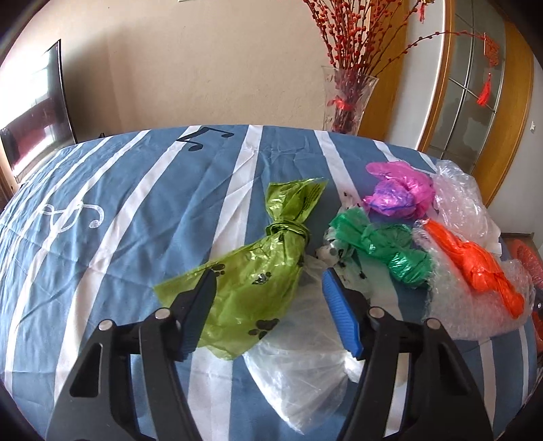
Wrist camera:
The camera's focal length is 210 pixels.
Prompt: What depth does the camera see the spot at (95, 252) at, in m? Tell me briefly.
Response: The camera is separated from the spot at (95, 252) by 0.159 metres.

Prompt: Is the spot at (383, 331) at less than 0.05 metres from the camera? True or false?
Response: False

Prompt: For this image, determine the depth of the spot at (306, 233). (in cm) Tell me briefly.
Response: The estimated depth of the spot at (306, 233) from the camera is 16.7 centimetres.

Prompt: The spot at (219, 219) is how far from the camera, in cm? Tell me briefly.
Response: The camera sees the spot at (219, 219) at a depth of 20.1 centimetres.

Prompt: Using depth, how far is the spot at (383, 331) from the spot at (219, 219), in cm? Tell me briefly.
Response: The straight-line distance between the spot at (383, 331) and the spot at (219, 219) is 17.3 centimetres.

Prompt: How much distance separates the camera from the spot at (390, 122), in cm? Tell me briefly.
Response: From the viewpoint of this photo, the spot at (390, 122) is 70.1 centimetres away.

